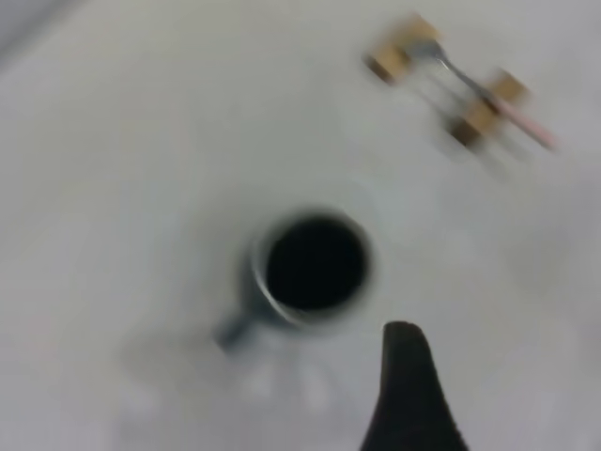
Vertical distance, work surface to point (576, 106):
0 cm
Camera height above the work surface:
45 cm
